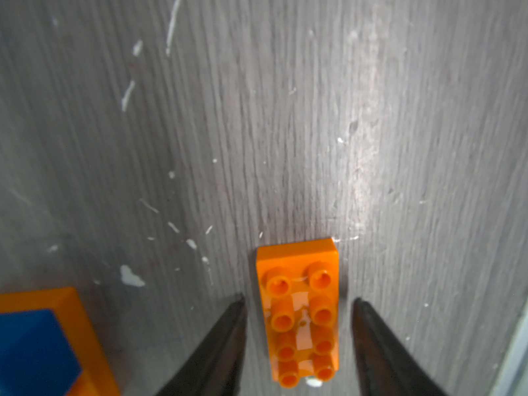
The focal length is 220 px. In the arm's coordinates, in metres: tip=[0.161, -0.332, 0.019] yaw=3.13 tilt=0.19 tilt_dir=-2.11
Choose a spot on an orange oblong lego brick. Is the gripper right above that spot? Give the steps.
Orange oblong lego brick: at (300, 312)
Where the gripper would land: (295, 316)
Offset right in the image: about 0.002 m
Offset up in the image: about 0.006 m
Image right, in the arm's axes = (cos(yaw), sin(yaw)) = (cos(3.13), sin(3.13)) = (-1.000, 0.012)
Image up, in the arm's axes = (-sin(yaw), cos(yaw)) = (-0.012, -1.000)
Move = offset right * image right + offset up * image up = 0.002 * (-1.000, 0.012) + 0.006 * (-0.012, -1.000) = (-0.002, -0.006) m
New position = tip + move = (0.161, -0.332) + (-0.002, -0.006) = (0.159, -0.338) m
Distance to move = sqrt((-0.002)^2 + (-0.006)^2) = 0.006 m
Lined up (within 0.02 m)? 0.006 < 0.02, so yes
